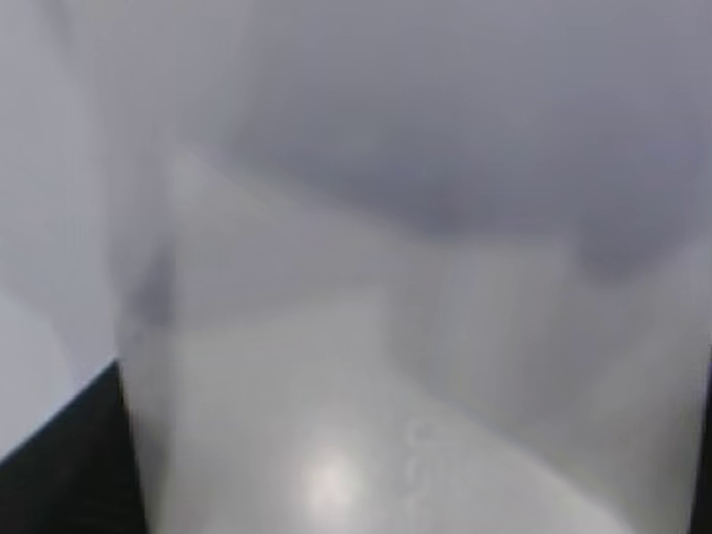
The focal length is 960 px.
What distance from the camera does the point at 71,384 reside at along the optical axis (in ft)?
0.50

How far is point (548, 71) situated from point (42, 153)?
77 mm

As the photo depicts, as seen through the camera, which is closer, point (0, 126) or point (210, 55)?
point (210, 55)

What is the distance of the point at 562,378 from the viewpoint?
3.92 inches

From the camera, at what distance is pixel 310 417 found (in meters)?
0.10

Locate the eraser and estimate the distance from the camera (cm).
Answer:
(427,259), 9.4 cm

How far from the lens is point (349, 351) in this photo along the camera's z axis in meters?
0.10

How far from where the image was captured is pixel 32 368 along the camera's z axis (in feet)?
0.50

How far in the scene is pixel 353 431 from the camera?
10.2 centimetres

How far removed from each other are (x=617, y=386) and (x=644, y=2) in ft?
0.13

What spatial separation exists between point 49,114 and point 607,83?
0.08 metres

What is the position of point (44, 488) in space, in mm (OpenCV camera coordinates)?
(-27, 19, 87)

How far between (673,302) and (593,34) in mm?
29

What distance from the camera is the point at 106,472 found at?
93 millimetres

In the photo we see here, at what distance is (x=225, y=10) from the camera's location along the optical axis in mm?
86

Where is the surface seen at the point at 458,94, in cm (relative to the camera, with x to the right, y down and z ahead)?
(1.0, -1.6, 8.8)

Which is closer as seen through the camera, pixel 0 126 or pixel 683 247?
pixel 683 247
